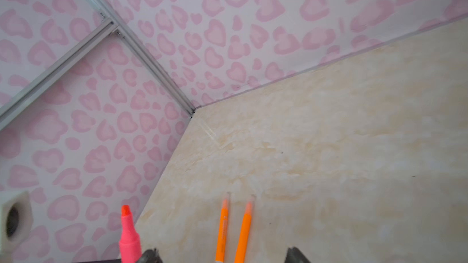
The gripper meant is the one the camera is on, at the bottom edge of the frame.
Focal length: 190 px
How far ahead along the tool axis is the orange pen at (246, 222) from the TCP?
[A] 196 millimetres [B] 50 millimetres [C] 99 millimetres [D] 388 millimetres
A
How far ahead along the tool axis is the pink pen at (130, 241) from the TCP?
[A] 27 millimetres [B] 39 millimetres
B
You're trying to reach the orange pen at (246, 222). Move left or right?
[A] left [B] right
B
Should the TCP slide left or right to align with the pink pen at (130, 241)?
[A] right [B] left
B
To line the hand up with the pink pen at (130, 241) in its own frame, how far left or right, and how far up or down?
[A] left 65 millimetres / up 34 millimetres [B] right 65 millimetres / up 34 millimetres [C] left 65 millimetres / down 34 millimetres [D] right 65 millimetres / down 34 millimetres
C
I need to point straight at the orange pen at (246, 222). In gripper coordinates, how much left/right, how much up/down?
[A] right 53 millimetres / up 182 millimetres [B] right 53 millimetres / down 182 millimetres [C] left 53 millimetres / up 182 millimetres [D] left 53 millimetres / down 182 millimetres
B
